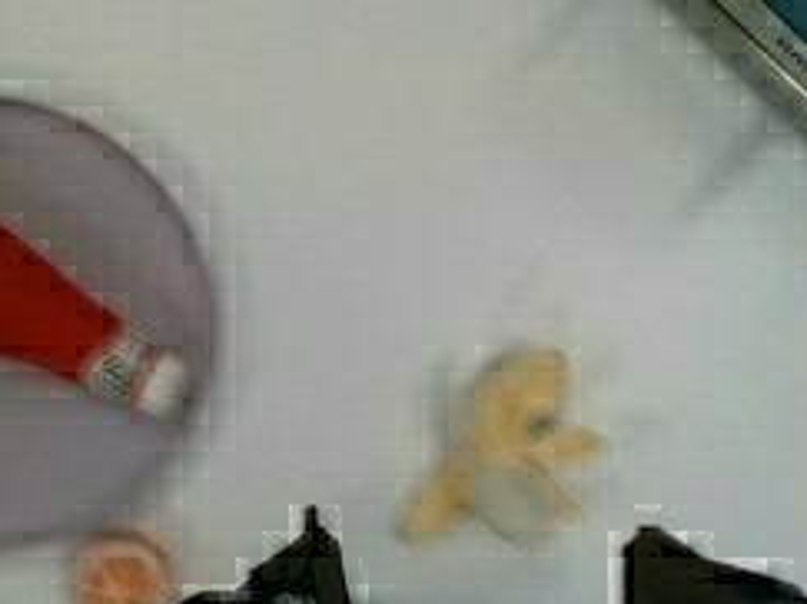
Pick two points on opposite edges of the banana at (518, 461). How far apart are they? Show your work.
True size: about 7.9 cm
Edge pixels: (441, 426), (568, 484)
Apparent size = sqrt((568 - 441)^2 + (484 - 426)^2) = 140 px
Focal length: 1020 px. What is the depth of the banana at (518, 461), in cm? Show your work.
Distance = focal length * true size / apparent size = 1020 * 7.9 / 140 = 57.6 cm
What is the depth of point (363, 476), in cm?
58.0
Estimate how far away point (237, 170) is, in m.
0.587
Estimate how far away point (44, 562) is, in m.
0.580
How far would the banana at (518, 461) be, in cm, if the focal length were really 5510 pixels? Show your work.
Distance = focal length * true size / apparent size = 5510 * 7.9 / 140 = 310.9 cm
